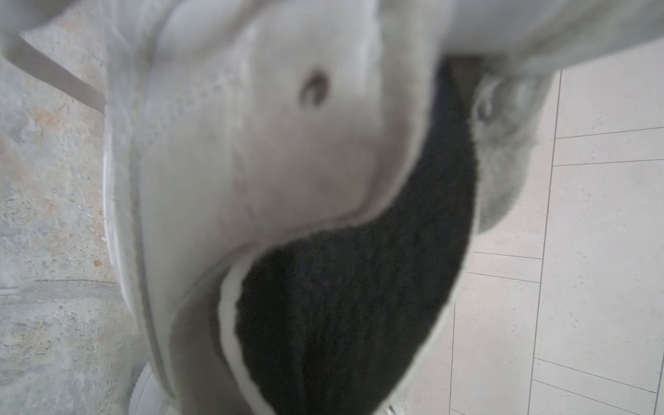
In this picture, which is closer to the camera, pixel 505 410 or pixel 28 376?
pixel 28 376

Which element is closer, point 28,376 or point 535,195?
point 28,376

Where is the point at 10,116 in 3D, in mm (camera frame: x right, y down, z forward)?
(-142, -38, 110)

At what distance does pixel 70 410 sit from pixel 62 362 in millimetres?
25

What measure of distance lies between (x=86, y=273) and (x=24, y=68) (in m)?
0.092

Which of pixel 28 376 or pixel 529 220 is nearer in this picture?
pixel 28 376

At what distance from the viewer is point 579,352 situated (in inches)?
18.22

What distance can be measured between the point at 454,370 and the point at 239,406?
61.7 cm

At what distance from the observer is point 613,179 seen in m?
0.441

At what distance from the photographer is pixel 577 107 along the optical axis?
459 millimetres

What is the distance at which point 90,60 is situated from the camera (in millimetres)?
134

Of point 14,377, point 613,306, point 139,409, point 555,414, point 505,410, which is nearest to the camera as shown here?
point 14,377

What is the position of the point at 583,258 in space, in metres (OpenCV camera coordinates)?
(0.385, 0.075, 0.458)

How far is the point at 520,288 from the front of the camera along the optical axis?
0.498 m

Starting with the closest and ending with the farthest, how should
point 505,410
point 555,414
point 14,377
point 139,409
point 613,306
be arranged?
point 14,377 < point 139,409 < point 613,306 < point 555,414 < point 505,410

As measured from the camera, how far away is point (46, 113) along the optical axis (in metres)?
0.119

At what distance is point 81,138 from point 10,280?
69 mm

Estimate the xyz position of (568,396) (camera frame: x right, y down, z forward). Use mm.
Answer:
(387, 292, 471)

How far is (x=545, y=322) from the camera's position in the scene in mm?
484

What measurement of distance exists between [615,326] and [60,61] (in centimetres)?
67.9

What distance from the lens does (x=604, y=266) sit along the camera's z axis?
1.465 feet

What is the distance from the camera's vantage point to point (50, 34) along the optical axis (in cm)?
12.2
